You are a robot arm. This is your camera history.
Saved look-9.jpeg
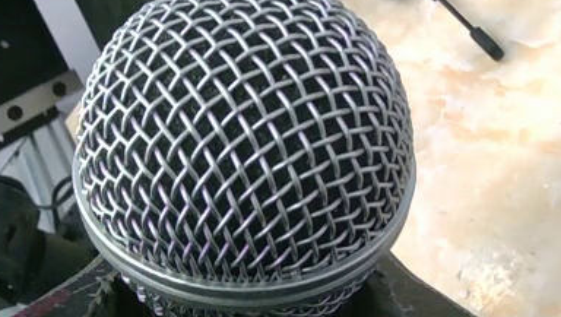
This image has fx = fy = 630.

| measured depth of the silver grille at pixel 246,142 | 8 cm |
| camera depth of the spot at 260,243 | 8 cm |
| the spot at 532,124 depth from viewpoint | 35 cm |
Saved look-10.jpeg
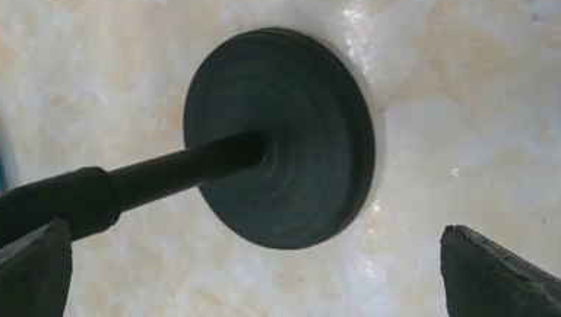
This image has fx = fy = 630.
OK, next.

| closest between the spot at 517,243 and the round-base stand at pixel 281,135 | the spot at 517,243 |
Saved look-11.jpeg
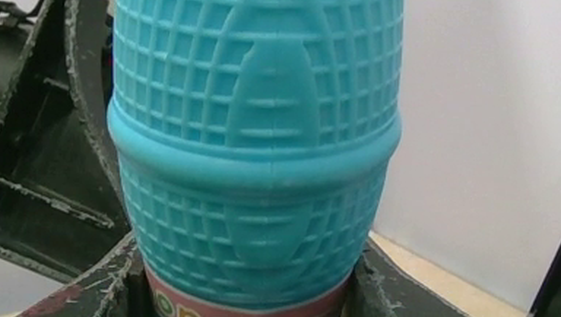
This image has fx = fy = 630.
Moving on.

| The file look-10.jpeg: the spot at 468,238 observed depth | 13 cm |
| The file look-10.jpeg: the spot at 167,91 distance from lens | 36 cm |
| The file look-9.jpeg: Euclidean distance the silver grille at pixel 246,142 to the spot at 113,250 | 3 cm |
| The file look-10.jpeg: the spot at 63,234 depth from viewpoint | 14 cm |
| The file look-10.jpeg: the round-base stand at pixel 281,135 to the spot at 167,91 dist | 10 cm |
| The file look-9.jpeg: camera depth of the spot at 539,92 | 36 cm |
